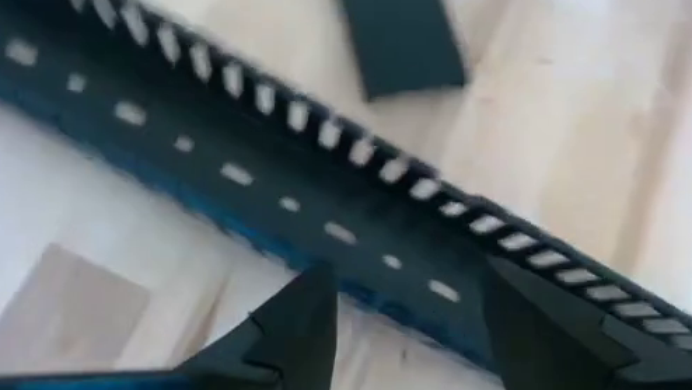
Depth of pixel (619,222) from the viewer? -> Roughly 20.7 cm.
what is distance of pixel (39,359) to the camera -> I'd say 15.9 cm.
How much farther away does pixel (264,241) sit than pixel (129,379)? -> It's 13.6 cm deeper.
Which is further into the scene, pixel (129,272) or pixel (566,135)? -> Pixel (566,135) is farther.
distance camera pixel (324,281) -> 9.0 cm from the camera.
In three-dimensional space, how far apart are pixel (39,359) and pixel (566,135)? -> My estimate is 23.7 cm.
